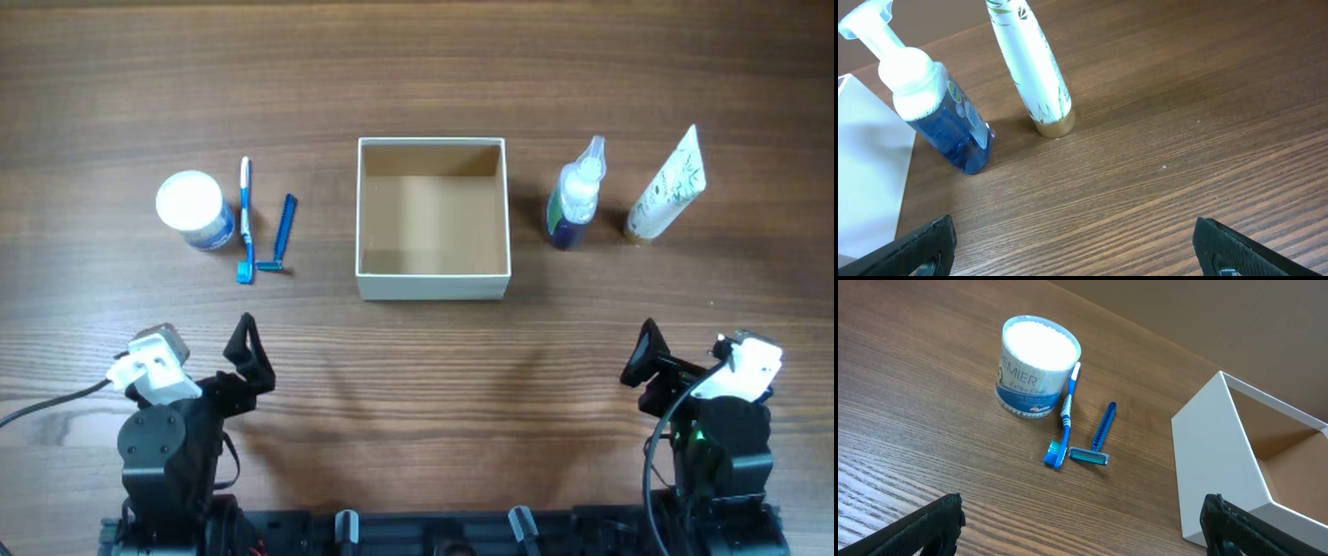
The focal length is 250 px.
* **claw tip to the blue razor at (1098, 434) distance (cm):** 21
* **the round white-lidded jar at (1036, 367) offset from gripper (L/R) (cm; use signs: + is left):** 4
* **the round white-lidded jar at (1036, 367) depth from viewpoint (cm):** 23
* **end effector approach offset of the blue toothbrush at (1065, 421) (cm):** 18
